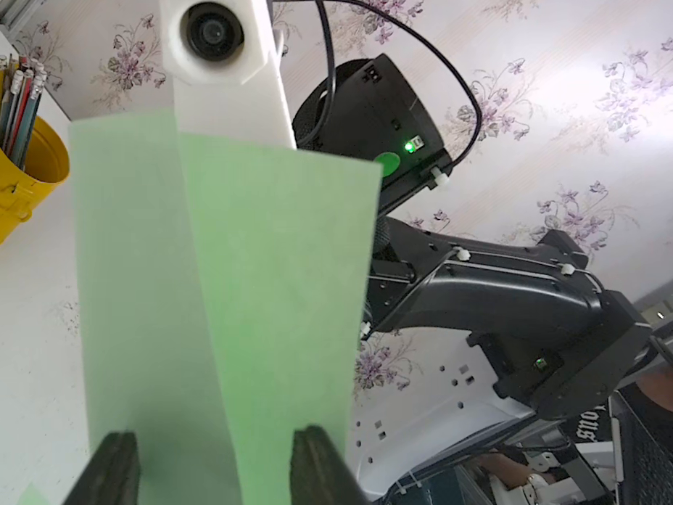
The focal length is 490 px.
Prompt: From the camera, how far is the point at (x=16, y=96)?
Response: Its depth is about 35.9 cm.

Prompt: Please give distance of the point at (x=601, y=249) from the point at (x=542, y=80).
Response: I get 27.8 cm.

Prompt: I'd like to know the distance between the point at (x=632, y=39) and the point at (x=490, y=1).
Response: It comes to 20.4 cm.

Prompt: Report the depth value at the point at (x=542, y=80).
Response: About 81.5 cm from the camera.

